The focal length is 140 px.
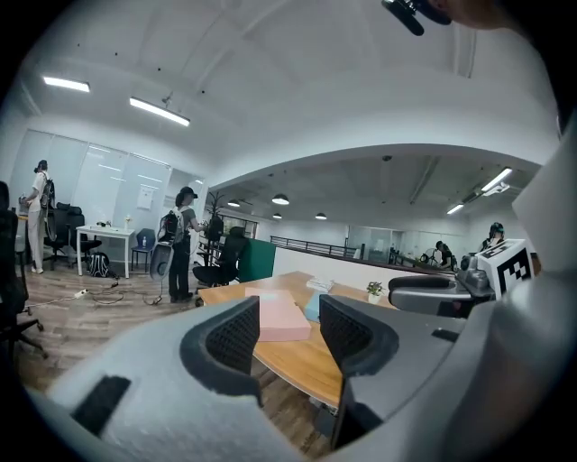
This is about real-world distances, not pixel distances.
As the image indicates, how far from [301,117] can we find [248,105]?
1.435 metres

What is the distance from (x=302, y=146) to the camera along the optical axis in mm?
1590

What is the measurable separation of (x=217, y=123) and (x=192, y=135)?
2.226ft

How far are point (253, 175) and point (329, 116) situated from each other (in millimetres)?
1519

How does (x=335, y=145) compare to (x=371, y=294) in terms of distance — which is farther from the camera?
(x=335, y=145)

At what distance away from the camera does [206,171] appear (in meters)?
3.041

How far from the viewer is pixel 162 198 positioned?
2.314 metres

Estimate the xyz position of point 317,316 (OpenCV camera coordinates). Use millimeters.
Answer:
(125, 370, 515)

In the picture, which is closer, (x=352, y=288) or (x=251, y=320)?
(x=251, y=320)

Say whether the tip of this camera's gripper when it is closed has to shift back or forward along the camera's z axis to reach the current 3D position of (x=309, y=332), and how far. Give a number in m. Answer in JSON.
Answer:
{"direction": "forward", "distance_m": 0.295}

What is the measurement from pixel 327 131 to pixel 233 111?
232.3 centimetres

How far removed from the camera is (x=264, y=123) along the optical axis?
220.0cm

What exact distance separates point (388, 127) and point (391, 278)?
1.412m

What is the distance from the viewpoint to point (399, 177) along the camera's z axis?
3415mm

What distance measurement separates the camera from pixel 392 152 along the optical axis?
1057 mm

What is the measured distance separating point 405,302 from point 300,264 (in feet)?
4.066

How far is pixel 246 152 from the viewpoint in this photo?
94.25 inches

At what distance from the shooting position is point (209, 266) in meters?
1.817

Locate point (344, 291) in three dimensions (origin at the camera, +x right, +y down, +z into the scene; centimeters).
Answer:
(42.6, 47.3, 93.1)

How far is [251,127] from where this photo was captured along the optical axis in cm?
246.9

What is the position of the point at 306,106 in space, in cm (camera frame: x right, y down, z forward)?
(28.0, -183.0, 162.5)

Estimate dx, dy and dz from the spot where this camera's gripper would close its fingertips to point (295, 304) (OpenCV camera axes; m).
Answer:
(0.023, 0.280, 0.448)

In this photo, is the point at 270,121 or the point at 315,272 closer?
the point at 315,272

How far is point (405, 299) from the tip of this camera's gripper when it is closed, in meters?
0.195

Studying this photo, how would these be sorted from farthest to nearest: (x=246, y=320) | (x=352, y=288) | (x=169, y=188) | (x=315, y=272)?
(x=169, y=188) → (x=315, y=272) → (x=352, y=288) → (x=246, y=320)

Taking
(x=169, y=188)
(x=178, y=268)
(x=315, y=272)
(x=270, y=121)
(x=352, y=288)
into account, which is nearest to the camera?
(x=352, y=288)

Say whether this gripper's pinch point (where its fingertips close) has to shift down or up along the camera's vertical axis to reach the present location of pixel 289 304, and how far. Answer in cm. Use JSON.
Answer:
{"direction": "down", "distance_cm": 27.6}
